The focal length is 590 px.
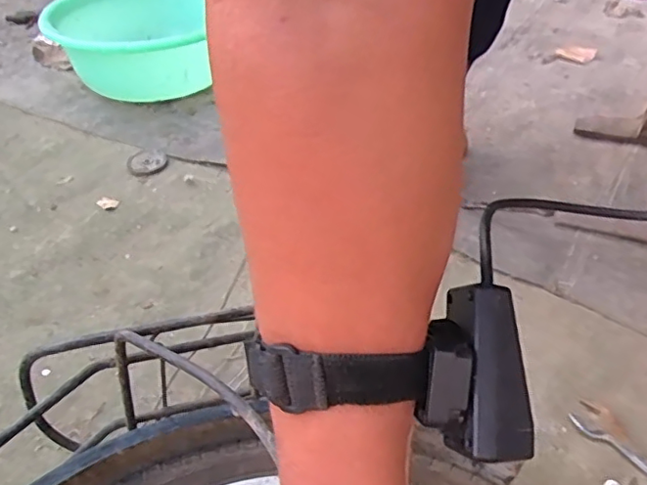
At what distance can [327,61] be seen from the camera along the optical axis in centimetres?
18.3

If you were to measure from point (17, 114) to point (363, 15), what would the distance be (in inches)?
37.98

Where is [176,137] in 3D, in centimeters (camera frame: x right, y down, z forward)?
(-22.3, -15.9, 87.5)

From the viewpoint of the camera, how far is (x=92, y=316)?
604mm

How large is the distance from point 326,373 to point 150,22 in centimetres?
100.1

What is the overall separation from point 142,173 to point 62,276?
215 millimetres

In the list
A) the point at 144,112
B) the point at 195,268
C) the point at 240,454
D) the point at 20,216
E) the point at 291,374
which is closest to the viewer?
the point at 291,374

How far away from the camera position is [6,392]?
525 millimetres

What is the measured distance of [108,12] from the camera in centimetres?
101.4

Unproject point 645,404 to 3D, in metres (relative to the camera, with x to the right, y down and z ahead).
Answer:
(0.291, 0.148, 0.566)

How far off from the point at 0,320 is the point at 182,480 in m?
0.328

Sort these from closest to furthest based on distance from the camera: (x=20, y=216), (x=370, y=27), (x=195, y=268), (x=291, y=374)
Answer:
(x=370, y=27), (x=291, y=374), (x=195, y=268), (x=20, y=216)

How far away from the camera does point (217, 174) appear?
2.615 feet

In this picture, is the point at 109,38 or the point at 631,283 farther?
the point at 109,38

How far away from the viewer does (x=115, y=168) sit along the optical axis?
826 millimetres

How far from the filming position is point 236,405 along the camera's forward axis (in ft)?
1.158

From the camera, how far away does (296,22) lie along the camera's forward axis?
0.594ft

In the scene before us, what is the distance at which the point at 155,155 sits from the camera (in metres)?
0.845

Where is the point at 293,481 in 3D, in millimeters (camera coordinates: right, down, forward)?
(-12, 96, 235)

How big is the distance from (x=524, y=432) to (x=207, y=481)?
23.4cm

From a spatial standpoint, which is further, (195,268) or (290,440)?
(195,268)

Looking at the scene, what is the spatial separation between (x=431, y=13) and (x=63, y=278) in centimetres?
58.2

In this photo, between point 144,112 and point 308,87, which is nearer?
point 308,87
